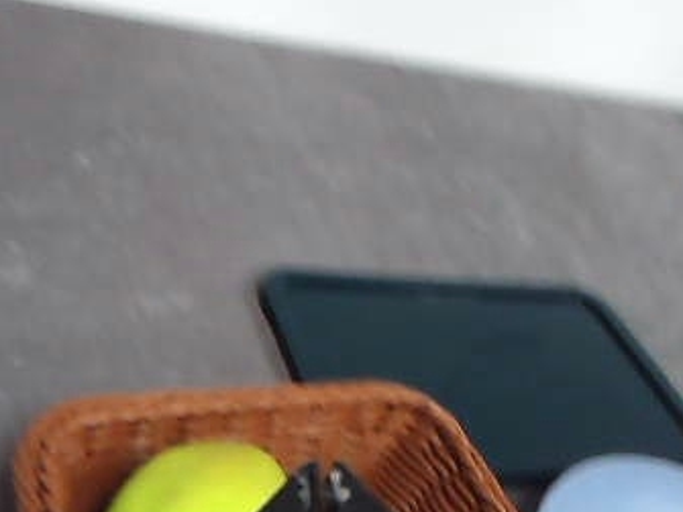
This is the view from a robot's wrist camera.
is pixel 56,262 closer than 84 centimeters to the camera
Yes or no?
yes
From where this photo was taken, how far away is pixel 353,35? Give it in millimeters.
854 millimeters
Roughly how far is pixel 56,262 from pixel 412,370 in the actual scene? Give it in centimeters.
20.7 centimeters
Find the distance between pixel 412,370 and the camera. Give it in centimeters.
53.0 centimeters
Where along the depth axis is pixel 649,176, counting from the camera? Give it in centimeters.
89.3 centimeters
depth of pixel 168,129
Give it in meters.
0.641 meters
